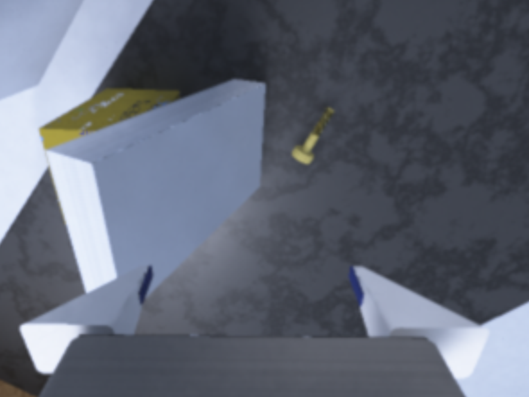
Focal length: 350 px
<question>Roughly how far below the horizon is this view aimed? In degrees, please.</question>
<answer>60</answer>
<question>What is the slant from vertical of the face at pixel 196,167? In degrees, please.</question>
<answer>23</answer>
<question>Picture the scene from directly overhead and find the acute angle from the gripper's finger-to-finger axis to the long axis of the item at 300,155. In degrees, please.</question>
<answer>64</answer>
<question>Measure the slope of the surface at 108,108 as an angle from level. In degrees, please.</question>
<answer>90</answer>
